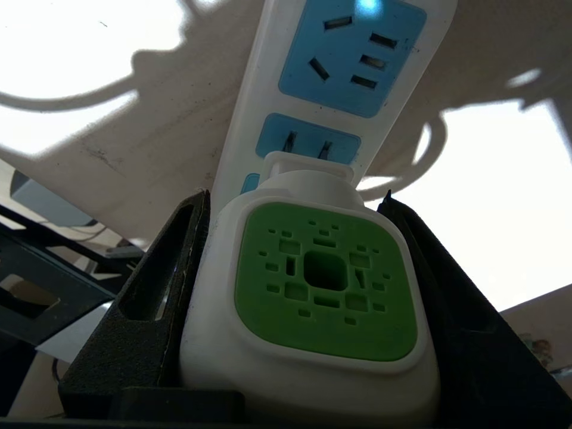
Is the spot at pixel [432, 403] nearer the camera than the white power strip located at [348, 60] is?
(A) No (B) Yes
B
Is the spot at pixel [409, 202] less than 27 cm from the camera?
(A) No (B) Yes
B
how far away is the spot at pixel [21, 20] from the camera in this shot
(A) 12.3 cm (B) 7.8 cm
A
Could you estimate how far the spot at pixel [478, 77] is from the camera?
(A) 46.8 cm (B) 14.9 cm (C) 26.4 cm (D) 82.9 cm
B
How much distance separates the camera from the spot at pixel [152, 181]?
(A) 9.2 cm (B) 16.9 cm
B
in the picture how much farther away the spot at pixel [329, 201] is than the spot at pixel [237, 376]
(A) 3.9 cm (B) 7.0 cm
A
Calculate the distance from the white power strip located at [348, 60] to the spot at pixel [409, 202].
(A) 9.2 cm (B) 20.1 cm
A
